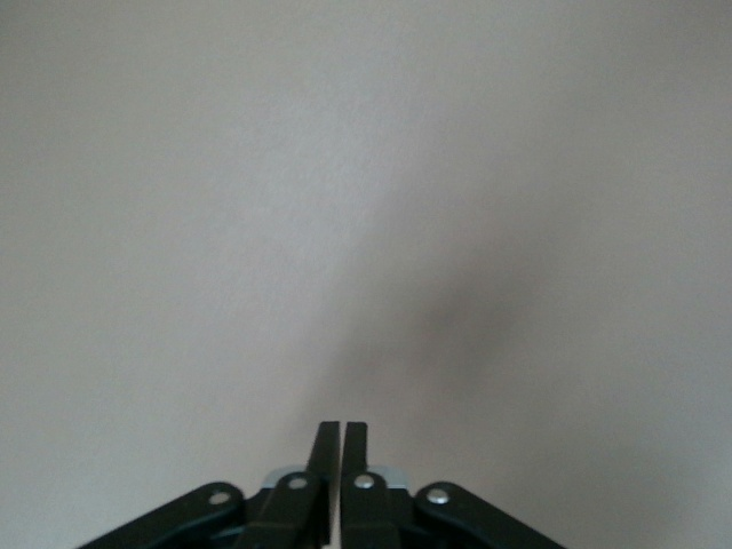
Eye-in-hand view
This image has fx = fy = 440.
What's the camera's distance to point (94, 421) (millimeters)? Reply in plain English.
It's 300 mm away.

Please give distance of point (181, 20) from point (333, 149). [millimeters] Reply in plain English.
My estimate is 124 mm.

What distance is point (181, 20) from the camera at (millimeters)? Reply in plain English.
Its depth is about 275 mm.

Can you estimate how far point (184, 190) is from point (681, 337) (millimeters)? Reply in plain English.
Approximately 342 mm.

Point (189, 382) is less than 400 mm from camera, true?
yes

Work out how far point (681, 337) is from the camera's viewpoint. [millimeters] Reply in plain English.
Maybe 294 mm.

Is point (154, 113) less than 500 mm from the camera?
yes

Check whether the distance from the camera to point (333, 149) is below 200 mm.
no

